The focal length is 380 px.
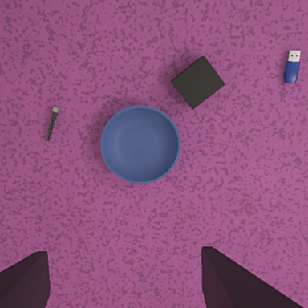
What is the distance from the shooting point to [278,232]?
485mm

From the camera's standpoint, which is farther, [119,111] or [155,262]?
[155,262]

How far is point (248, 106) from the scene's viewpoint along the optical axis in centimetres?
44.6

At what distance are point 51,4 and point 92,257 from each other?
310mm

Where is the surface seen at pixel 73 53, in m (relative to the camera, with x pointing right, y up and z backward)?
(-0.092, 0.114, -0.429)

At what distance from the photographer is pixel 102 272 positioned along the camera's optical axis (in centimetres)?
49.5

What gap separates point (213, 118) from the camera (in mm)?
449

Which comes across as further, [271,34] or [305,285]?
[305,285]

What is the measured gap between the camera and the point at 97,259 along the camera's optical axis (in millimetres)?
490

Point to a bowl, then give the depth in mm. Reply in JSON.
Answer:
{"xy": [140, 144], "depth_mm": 451}

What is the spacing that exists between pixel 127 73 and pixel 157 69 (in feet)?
0.113

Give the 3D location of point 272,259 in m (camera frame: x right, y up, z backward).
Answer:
(0.152, -0.136, -0.494)

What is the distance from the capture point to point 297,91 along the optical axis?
1.454 feet

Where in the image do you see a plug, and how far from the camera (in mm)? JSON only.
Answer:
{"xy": [292, 66], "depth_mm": 429}

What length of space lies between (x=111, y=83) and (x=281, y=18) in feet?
0.666

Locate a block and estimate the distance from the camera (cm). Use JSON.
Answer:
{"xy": [197, 81], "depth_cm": 41.6}

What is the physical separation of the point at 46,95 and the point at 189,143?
0.177m

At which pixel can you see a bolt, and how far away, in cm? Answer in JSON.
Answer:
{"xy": [52, 122], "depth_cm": 44.0}

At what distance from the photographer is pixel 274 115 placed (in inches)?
17.69

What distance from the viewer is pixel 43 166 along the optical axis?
0.460 metres
